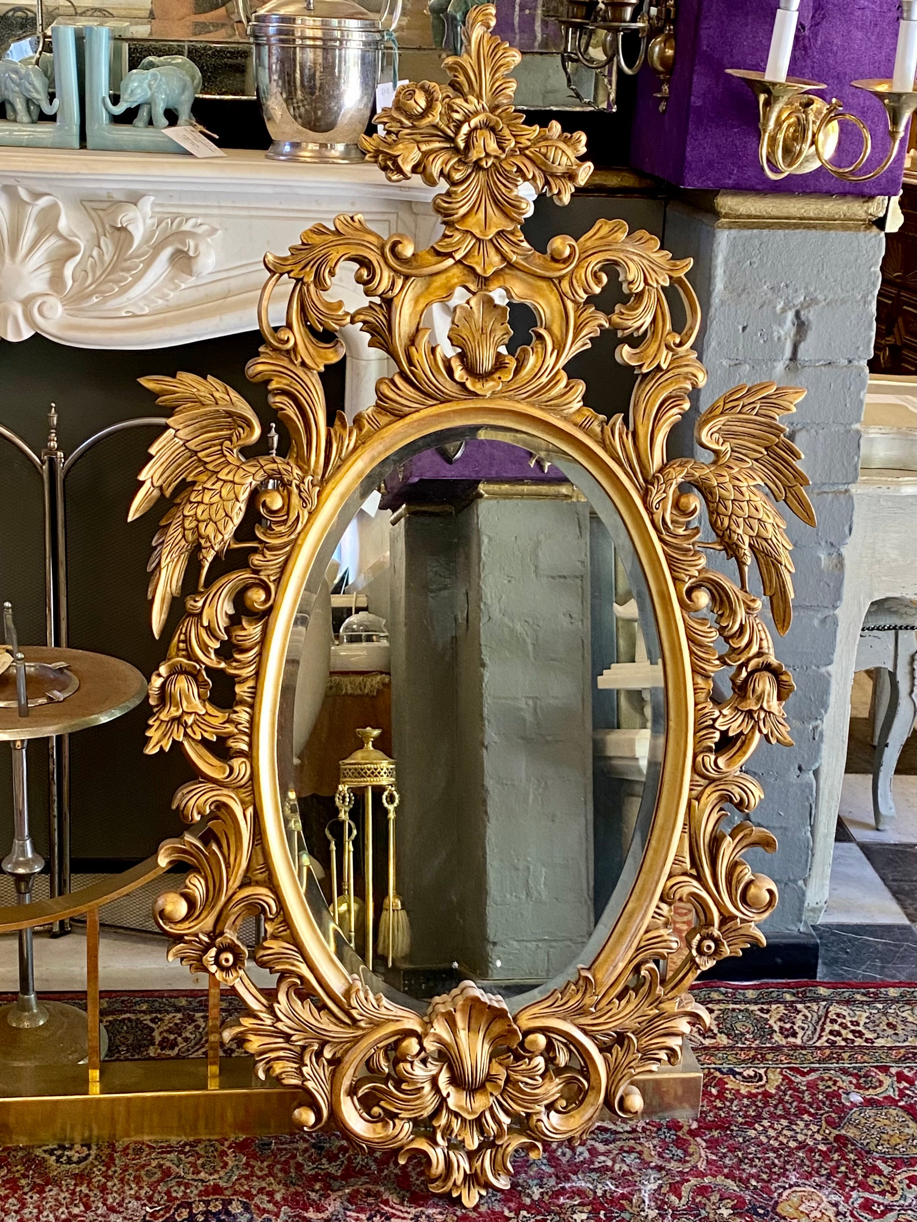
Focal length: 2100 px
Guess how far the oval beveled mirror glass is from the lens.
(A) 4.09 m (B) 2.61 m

(B)

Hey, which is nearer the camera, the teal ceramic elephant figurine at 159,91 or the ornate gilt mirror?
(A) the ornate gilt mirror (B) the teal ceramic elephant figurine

(A)

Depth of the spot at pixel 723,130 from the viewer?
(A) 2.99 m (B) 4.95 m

(A)

